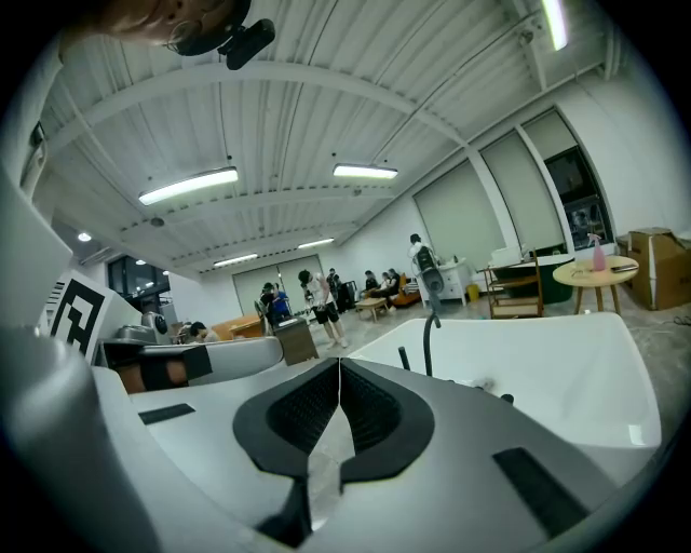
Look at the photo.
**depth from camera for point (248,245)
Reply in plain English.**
The depth of point (248,245) is 3701 millimeters.

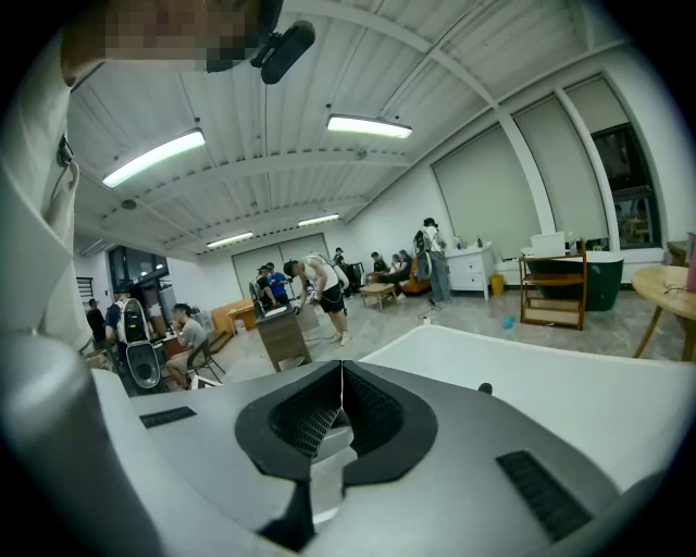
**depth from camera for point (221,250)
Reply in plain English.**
The depth of point (221,250) is 4246 millimeters.

